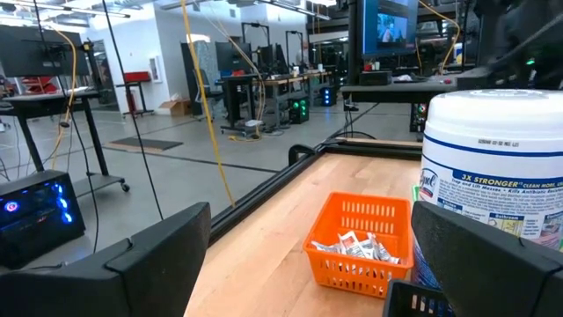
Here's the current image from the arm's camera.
The spot at (288, 96) further away than the spot at (371, 292)? Yes or no? yes
From this vantage point, how far off is the spot at (244, 135)? In inches, please. 144.5
Estimate the distance that separates the spot at (538, 233) and the spot at (79, 19). In inches, please. 230.2
